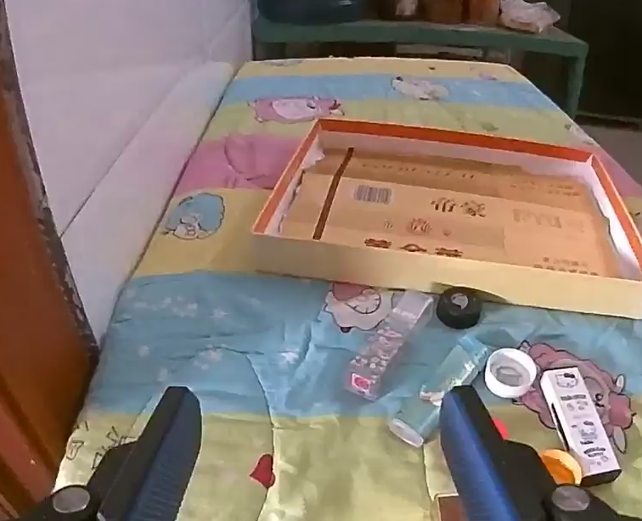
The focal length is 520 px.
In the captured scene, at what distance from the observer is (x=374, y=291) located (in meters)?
0.36

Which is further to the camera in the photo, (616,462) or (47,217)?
(47,217)

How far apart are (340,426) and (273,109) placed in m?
0.49

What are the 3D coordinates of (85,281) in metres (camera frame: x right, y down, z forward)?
(-0.151, 0.013, 0.311)

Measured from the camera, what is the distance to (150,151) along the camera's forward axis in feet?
1.43

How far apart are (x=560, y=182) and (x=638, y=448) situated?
31.5 cm

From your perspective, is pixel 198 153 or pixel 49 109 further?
pixel 198 153

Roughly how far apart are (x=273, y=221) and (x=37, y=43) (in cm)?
22.5

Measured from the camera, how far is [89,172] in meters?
0.32

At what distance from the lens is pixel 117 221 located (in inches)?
14.35

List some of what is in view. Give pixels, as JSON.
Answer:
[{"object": "clear tube", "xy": [385, 342]}]

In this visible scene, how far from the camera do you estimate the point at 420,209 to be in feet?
1.44

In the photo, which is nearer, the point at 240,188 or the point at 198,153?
the point at 240,188

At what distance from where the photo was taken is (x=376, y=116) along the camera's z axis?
0.64m

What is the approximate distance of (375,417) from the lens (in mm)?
276

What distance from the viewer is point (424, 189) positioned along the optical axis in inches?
18.13

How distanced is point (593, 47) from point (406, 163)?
1947 mm

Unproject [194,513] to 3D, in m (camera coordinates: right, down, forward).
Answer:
(-0.061, 0.122, 0.226)
